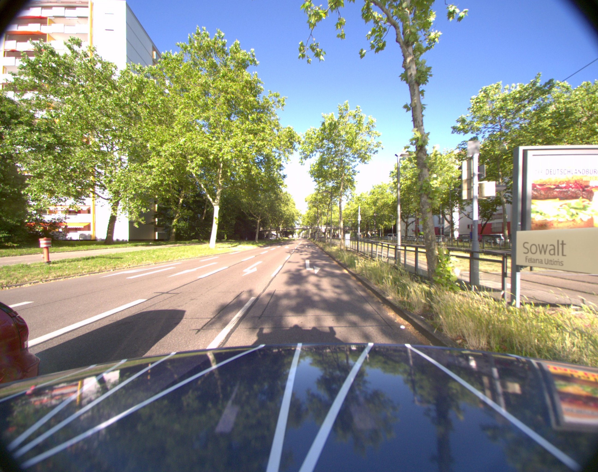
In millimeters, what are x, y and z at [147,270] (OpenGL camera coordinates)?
(-8325, -1743, -11468)

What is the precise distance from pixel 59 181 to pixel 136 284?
12.4m

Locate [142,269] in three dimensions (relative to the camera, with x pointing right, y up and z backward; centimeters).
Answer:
(-874, -174, -1159)

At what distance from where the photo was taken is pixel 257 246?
3189 centimetres

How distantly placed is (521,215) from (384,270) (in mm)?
4859

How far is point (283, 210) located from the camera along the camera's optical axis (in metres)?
48.6

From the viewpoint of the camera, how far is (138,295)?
6.55 meters

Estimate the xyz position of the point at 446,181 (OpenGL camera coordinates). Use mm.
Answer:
(2916, 1141, -4196)

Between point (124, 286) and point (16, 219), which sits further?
point (16, 219)

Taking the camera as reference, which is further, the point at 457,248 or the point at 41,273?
the point at 457,248

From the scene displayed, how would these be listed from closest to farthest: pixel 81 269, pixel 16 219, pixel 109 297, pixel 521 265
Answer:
pixel 521 265
pixel 109 297
pixel 81 269
pixel 16 219

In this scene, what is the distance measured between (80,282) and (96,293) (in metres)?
2.78

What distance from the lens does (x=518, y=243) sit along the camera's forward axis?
324 cm

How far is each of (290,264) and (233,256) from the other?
8.23 m

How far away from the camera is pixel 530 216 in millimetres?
3143

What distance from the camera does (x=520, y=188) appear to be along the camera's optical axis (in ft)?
10.5

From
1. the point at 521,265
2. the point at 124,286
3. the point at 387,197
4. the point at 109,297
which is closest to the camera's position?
the point at 521,265

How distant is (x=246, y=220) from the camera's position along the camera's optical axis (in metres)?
58.9

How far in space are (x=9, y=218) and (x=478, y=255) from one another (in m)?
25.0

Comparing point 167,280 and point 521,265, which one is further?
point 167,280

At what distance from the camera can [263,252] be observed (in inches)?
879

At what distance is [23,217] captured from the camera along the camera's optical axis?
46.2ft

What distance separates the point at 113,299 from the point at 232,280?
3606 mm
